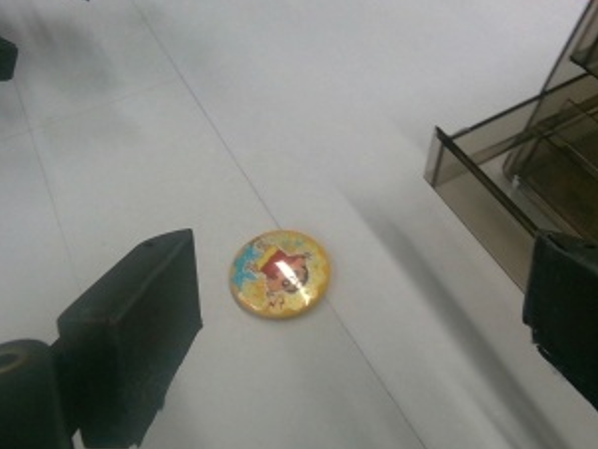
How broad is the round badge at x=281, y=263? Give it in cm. ~4.3 cm.
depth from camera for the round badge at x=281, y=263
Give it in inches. ~7.5 in.
